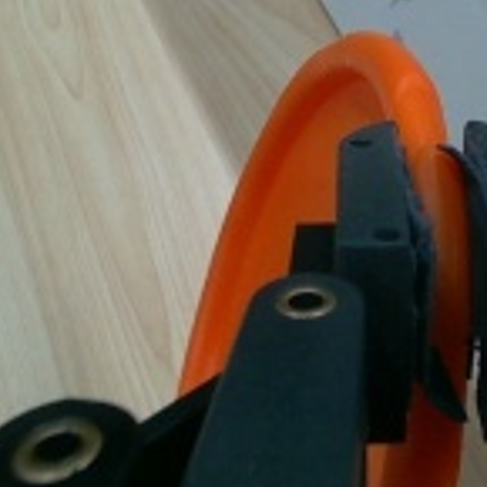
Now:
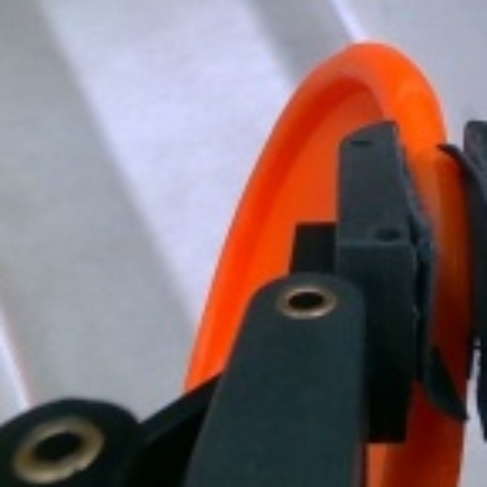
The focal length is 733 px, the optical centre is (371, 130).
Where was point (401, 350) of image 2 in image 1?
on the gripper
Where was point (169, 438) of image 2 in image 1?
on the gripper
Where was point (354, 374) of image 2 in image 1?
on the gripper
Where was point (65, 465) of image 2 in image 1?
on the gripper
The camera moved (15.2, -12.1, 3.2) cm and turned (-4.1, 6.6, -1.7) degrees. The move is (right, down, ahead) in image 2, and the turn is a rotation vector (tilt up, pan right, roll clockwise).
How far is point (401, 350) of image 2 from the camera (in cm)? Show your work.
Same point in image 1: it moves with the camera, so can't triangulate
Estimated depth ~ 8.1 cm
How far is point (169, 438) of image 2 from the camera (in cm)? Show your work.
Same point in image 1: it moves with the camera, so can't triangulate
Estimated depth ~ 6.5 cm
